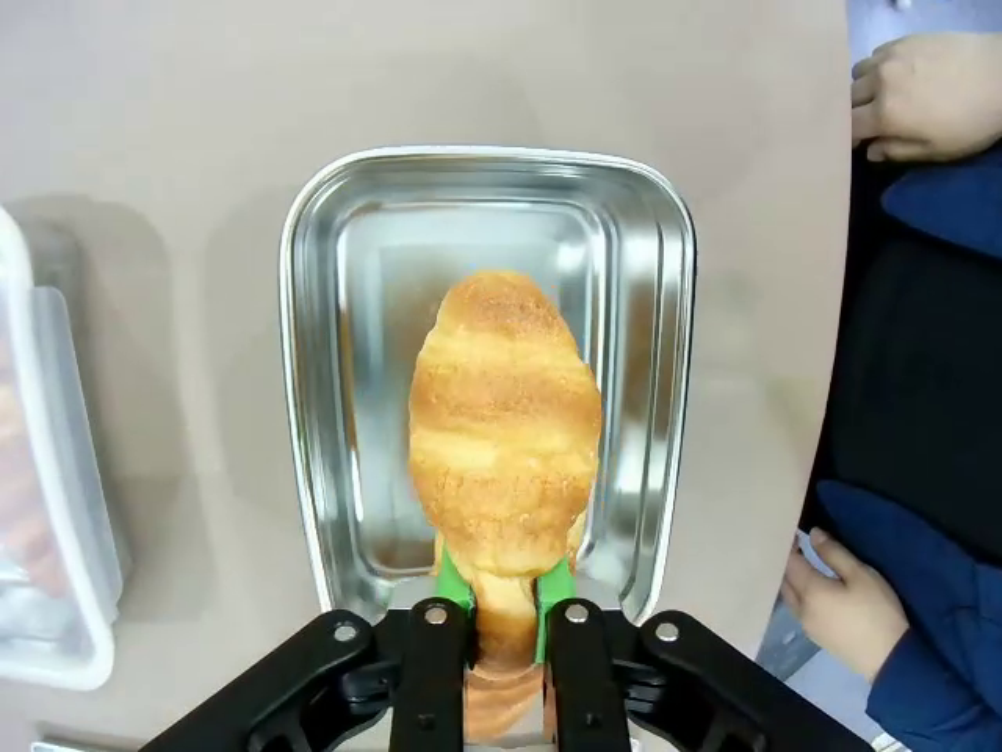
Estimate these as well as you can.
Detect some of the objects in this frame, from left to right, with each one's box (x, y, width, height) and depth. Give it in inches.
- clear plastic container: [0, 208, 128, 483]; 5.9 in
- silver metal tray: [280, 147, 415, 472]; 8.0 in

